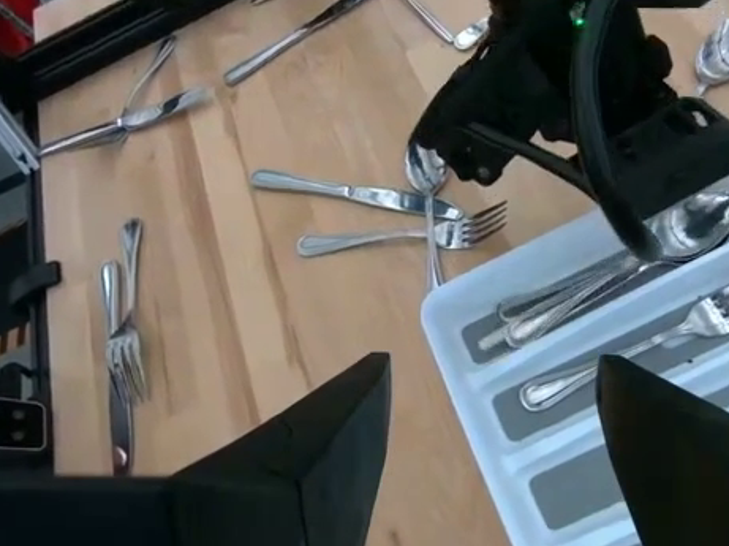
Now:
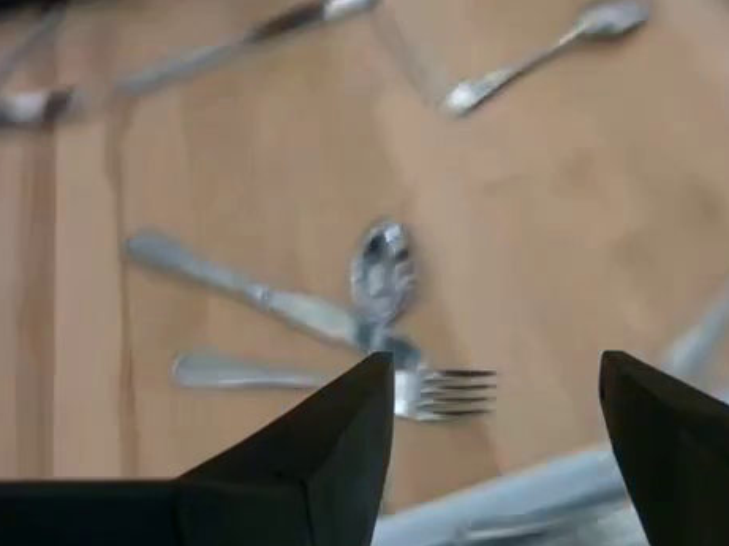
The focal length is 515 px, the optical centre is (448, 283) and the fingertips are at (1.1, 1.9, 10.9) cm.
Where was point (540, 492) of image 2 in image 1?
[550, 262]
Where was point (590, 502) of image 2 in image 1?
[599, 266]
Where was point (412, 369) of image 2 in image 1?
[453, 219]
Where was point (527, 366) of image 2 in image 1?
[528, 191]
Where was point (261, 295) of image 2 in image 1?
[347, 191]
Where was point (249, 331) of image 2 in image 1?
[342, 215]
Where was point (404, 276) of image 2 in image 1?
[440, 164]
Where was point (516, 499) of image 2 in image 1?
[529, 265]
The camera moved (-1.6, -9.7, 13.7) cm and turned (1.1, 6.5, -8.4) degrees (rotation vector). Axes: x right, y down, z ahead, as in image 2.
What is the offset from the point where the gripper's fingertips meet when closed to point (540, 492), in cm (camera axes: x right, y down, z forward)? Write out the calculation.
Same point in image 1: (550, 262)
Lens distortion: small
Corrected for the turn = (550, 262) rotated by (-1.1, -6.5, 8.4) degrees = (492, 283)
Shift in y = 283 - 492 = -209 px
Pixels from centre = 283 - 283 = 0 px
Depth = (focal length * move down - pixels from centre * move ahead) / shift = (515 * (-9.7) - 0 * 13.7) / (-209) = (-4995.5 - 0) / (-209) = -4995.5 / (-209) = 23.9 cm
Right of the camera = (x - centre x) * depth / focal length = (540 - 448) * 23.9 / 515 = 4.3 cm
Down from the camera = (y - centre y) * depth / focal length = (492 - 283) * 23.9 / 515 = 9.7 cm
From the fingertips = (right, down, depth) - fingertips = (4.3, 9.7, 23.9) - (1.1, 1.9, 10.9) = (3.2, 7.8, 13.0) cm
Between the fingers? no
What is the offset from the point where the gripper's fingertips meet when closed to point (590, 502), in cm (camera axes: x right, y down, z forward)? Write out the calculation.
Same point in image 1: (599, 266)
Lens distortion: small
Corrected for the turn = (599, 266) rotated by (-1.1, -6.5, 8.4) degrees = (538, 294)
Shift in y = 294 - 502 = -208 px
Pixels from centre = 294 - 283 = 11 px
Depth = (focal length * move down - pixels from centre * move ahead) / shift = (515 * (-9.7) - 11 * 13.7) / (-208) = (-4995.5 - 150.7) / (-208) = -5146.2 / (-208) = 24.7 cm
Right of the camera = (x - centre x) * depth / focal length = (590 - 448) * 24.7 / 515 = 6.8 cm
Down from the camera = (y - centre y) * depth / focal length = (502 - 283) * 24.7 / 515 = 10.5 cm
From the fingertips = (right, down, depth) - fingertips = (6.8, 10.5, 24.7) - (1.1, 1.9, 10.9) = (5.7, 8.6, 13.8) cm
Between the fingers? no
